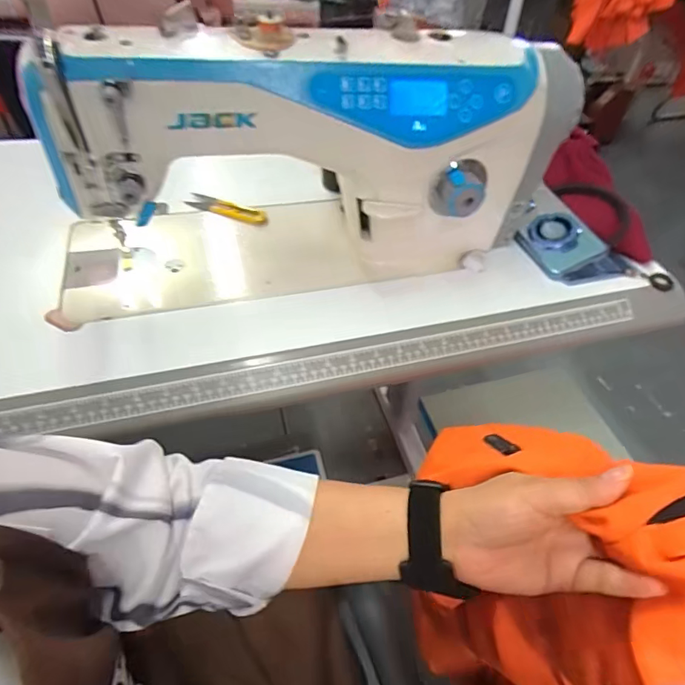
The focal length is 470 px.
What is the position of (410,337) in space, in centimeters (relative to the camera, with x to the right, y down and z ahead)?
(7.4, -0.6, 49.5)

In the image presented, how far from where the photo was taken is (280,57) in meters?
0.415

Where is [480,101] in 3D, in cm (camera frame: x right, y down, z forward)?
(13.2, -22.8, 44.2)

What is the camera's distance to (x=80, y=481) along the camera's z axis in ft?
0.943

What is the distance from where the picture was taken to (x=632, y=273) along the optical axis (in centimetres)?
57.6

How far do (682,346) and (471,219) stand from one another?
134.5cm

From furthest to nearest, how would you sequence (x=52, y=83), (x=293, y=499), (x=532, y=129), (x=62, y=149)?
(x=532, y=129) → (x=62, y=149) → (x=52, y=83) → (x=293, y=499)

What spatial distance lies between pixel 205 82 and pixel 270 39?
68mm

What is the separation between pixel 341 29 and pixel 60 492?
46.9cm

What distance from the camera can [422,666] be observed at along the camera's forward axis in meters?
0.529

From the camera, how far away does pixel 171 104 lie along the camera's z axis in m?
0.405

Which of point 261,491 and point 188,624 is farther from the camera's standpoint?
point 188,624

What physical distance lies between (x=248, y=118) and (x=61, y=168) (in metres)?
0.176

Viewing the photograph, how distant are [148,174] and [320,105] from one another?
0.562 feet

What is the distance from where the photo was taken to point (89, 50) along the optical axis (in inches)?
15.14

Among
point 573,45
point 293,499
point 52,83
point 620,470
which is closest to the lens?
point 620,470

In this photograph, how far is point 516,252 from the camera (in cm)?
60.1

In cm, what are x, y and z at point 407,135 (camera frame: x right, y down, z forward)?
(6.2, -19.3, 44.0)

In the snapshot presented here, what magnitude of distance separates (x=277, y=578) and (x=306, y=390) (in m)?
0.190

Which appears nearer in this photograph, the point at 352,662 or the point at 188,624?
the point at 188,624

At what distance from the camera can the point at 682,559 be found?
23.7cm

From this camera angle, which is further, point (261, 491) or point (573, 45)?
point (573, 45)

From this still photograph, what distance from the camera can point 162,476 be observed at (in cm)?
32.0
